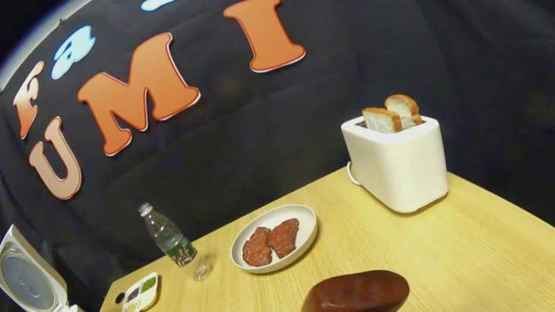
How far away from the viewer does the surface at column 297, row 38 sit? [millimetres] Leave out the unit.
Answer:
621
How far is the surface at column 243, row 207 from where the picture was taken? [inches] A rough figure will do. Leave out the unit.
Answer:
29
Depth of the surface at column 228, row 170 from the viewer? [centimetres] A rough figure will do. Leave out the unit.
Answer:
70
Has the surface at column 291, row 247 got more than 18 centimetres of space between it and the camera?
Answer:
Yes
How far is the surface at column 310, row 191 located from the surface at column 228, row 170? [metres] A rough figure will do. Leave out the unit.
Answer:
0.25
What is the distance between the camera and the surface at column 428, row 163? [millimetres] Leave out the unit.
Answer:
321
